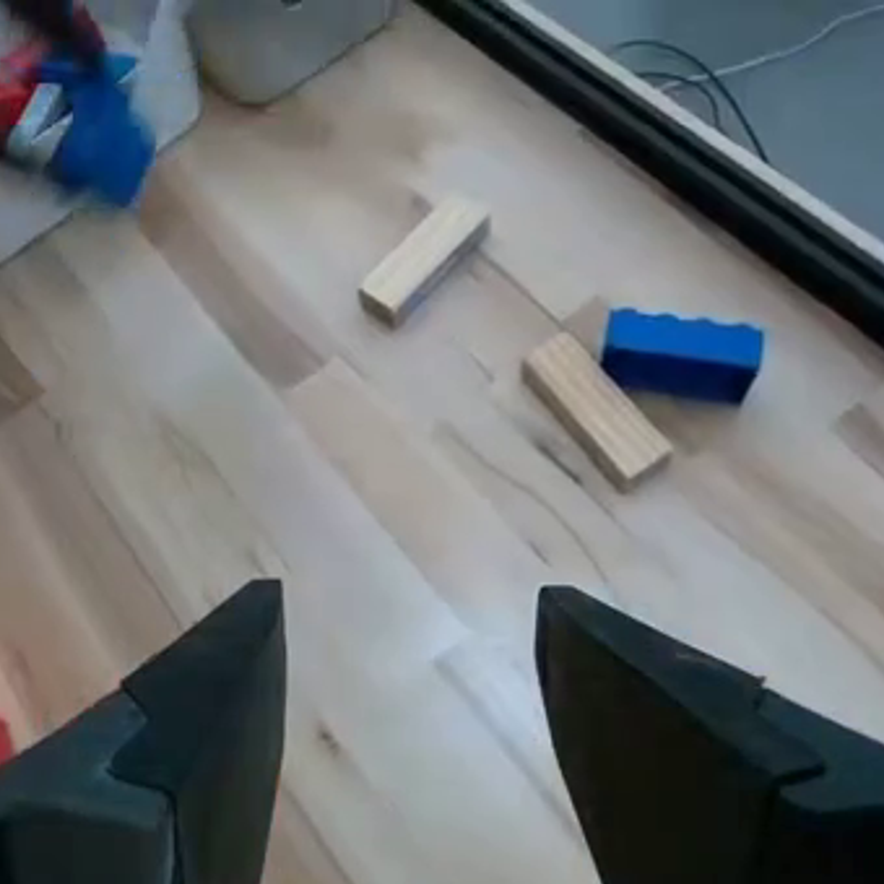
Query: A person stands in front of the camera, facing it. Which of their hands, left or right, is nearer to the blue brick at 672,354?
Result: left
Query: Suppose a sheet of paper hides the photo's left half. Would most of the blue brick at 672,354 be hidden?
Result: no
